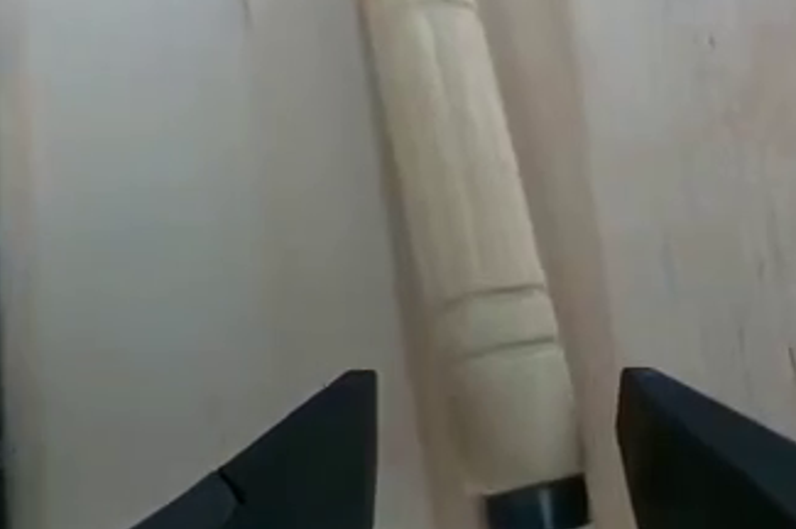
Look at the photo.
Report the distance the handle located at (459, 206) lies ahead of the fingertips along the gripper's heading. Reply in plain English. The handle located at (459, 206) is 2.0 centimeters ahead.
Up or down, in the image from the gripper's camera, to point the fingers at the handle located at (459, 206)? Reply in plain English. The gripper should go up.
Tell me the sideways offset of the handle located at (459, 206) relative to the end effector. Reply in plain English. It's 0.8 centimeters to the left.
